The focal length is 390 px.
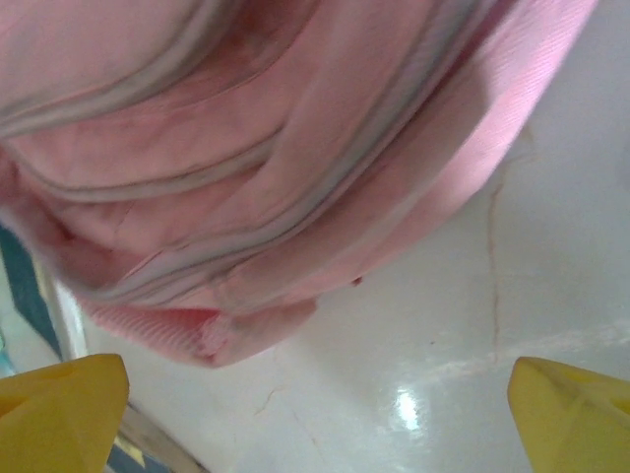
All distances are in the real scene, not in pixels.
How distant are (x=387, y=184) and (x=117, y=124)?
9.6 cm

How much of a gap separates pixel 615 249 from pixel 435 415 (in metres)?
0.10

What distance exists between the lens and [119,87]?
99 mm

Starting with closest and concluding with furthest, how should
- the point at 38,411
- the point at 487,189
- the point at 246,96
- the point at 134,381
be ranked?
1. the point at 38,411
2. the point at 246,96
3. the point at 487,189
4. the point at 134,381

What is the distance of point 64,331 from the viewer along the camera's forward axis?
1.145 ft

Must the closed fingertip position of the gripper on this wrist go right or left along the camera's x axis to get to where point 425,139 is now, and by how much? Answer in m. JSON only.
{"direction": "right", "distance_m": 0.023}

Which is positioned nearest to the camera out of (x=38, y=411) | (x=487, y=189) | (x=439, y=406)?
(x=38, y=411)

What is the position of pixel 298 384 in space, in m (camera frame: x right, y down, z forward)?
(-0.007, 0.081, 0.208)

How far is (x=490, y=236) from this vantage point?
0.13 meters

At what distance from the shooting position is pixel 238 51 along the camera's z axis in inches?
3.74

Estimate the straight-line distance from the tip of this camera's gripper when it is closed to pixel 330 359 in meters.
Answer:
0.10

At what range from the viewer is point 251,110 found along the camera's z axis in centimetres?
10.1

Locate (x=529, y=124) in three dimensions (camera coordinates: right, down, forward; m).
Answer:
(0.063, -0.032, 0.110)

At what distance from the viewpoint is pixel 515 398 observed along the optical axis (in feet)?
0.30

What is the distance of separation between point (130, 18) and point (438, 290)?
0.417ft

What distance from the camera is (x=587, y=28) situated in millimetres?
97

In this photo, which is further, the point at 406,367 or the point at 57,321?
the point at 57,321

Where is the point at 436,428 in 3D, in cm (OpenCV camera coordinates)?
(5.4, 8.4, 16.6)

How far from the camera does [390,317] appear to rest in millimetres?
160

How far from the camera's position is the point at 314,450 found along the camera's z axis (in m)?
0.22

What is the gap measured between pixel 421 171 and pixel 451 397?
0.11 meters

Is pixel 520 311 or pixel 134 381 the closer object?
pixel 520 311

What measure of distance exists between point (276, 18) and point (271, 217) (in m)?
0.05

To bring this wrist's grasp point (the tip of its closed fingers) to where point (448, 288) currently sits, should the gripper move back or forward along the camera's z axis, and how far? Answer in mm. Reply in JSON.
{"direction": "forward", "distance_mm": 47}

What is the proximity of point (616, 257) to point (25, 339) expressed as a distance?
59.3 centimetres

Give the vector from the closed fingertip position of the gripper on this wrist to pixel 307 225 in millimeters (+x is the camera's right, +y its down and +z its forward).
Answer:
(-3, -37, 4)

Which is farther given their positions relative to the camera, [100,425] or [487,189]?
[487,189]
